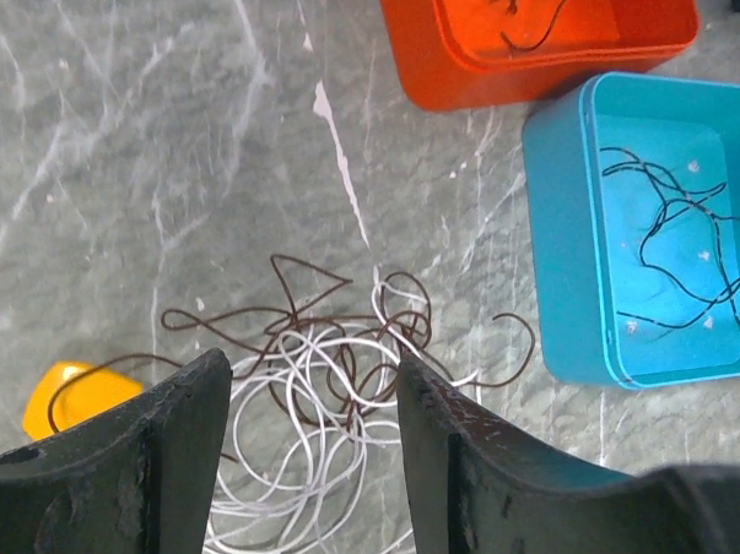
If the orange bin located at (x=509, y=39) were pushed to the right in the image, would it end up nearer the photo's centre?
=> no
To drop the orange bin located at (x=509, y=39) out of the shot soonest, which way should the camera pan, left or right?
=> left
